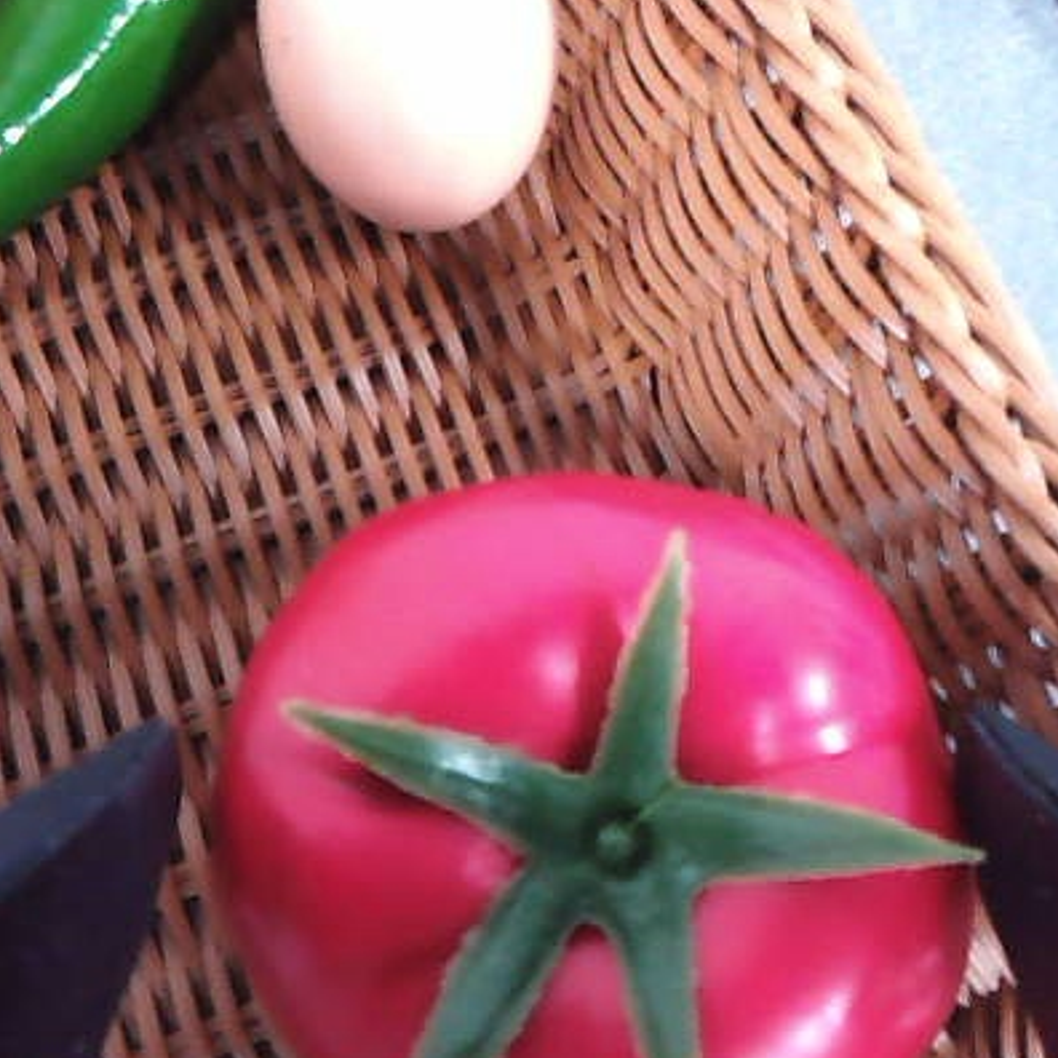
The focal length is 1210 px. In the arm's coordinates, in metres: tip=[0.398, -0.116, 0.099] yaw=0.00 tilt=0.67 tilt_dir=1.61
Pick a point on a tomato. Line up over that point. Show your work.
Tomato: at (594, 805)
Going straight down, the gripper lands at: (582, 746)
Gap right in the image ≈ 0.001 m
Gap up in the image ≈ -0.006 m
Image right, in the arm's axes = (cos(yaw), sin(yaw)) = (cos(0.00), sin(0.00)) = (1.000, 0.000)
Image up, in the arm's axes = (-sin(yaw), cos(yaw)) = (0.000, 1.000)
Move = gap right · image right + gap up · image up = 0.001 · (1.000, 0.000) + (-0.006) · (0.000, 1.000) = (0.001, -0.006) m
Goal = tip + move = (0.398, -0.116) + (0.001, -0.006) = (0.399, -0.122) m
Length of the move = √(0.001² + (-0.006)²) = 0.006 m
Lined up before moving (within 0.02 m)? 0.006 < 0.02, so yes
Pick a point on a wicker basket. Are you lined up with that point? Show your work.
Wicker basket: at (874, 428)
Going straight down, the gripper lands at: (582, 746)
Gap right in the image ≈ 0.037 m
Gap up in the image ≈ 0.041 m
Image right, in the arm's axes = (cos(yaw), sin(yaw)) = (cos(0.00), sin(0.00)) = (1.000, 0.000)
Image up, in the arm's axes = (-sin(yaw), cos(yaw)) = (0.000, 1.000)
Move = gap right · image right + gap up · image up = 0.037 · (1.000, 0.000) + 0.041 · (0.000, 1.000) = (0.037, 0.041) m
Goal = tip + move = (0.398, -0.116) + (0.037, 0.041) = (0.435, -0.075) m
Length of the move = √(0.037² + 0.041²) = 0.055 m
Lined up (within 0.02 m)? 0.055 ≥ 0.02, so no
